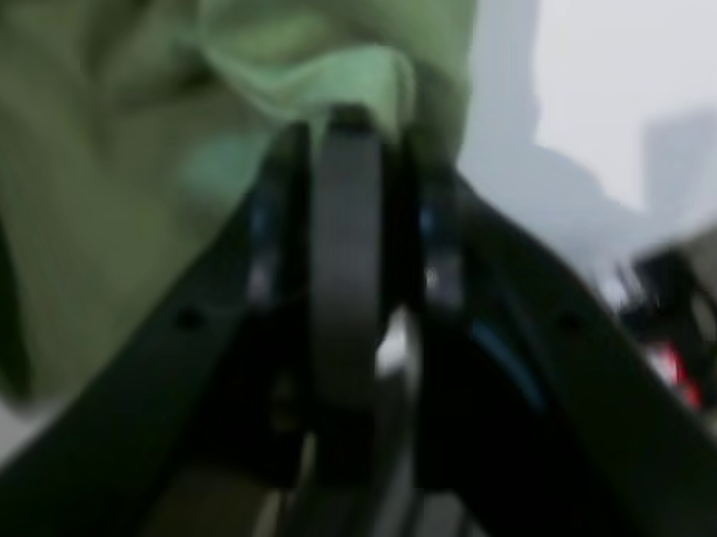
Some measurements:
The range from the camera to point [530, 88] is 0.17 m.
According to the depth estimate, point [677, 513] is 0.06 m from the camera.
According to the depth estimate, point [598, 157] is 0.17 m from the camera.
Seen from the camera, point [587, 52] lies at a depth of 0.17 m.
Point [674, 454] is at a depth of 0.07 m.
